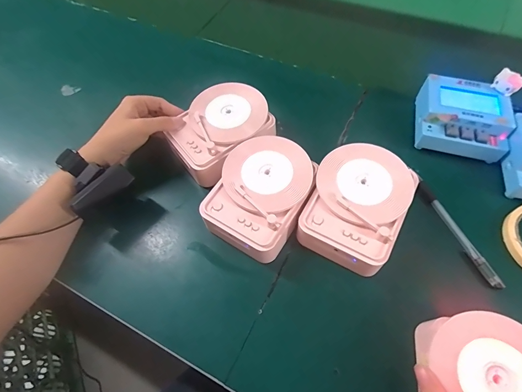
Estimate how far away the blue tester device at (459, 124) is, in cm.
40.3
